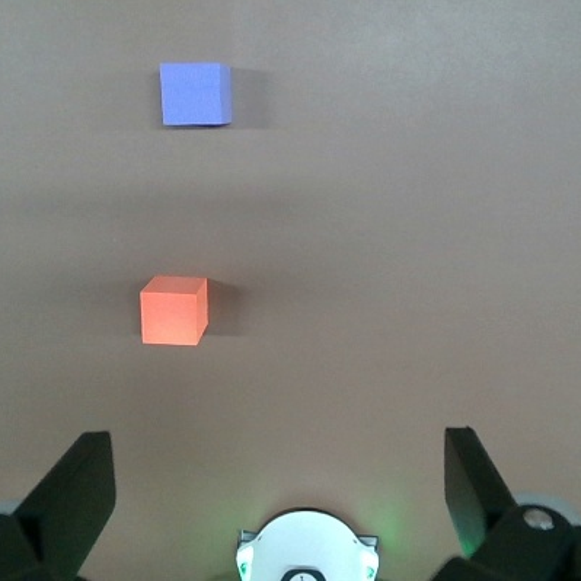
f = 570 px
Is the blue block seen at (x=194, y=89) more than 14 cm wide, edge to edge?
no

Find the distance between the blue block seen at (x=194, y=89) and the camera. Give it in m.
0.565 m

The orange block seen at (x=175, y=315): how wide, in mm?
71 mm

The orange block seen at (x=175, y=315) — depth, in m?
0.620 m

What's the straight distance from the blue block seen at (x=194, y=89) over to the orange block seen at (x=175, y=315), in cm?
24.3 cm

